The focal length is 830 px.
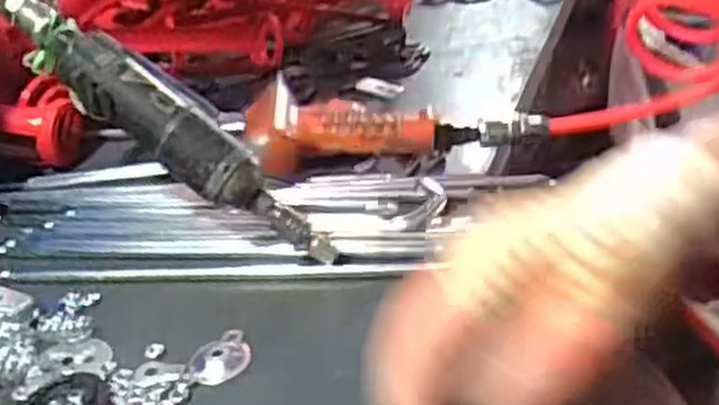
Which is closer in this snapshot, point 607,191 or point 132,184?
point 607,191

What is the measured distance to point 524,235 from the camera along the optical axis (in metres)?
0.314

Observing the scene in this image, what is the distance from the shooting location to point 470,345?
296 millimetres

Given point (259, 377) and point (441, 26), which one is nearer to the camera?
point (259, 377)

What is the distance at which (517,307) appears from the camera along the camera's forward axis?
300 mm

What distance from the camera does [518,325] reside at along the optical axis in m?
0.296

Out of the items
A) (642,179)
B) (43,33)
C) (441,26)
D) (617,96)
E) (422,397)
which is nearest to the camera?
(422,397)

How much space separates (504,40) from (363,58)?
13.7 cm

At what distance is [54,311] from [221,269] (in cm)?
10.4

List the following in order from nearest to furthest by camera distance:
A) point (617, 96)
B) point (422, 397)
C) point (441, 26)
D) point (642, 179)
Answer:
point (422, 397) → point (642, 179) → point (441, 26) → point (617, 96)

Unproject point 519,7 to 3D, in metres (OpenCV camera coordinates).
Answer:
(0.168, -0.204, 0.880)

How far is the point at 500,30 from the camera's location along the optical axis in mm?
826

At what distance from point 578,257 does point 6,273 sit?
40.5 cm

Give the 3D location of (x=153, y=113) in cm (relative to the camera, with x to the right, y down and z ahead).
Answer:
(-12.2, -5.3, 49.8)

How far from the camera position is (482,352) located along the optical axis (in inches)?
11.61

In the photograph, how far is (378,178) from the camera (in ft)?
1.935

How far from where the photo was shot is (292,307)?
492 millimetres

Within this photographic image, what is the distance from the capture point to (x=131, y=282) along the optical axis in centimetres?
52.9

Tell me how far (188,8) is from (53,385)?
0.502m

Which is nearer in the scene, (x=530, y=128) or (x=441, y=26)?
(x=530, y=128)

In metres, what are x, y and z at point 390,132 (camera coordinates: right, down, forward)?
(0.023, -0.050, 0.602)

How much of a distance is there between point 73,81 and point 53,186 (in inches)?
6.84

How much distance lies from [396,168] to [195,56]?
0.297m
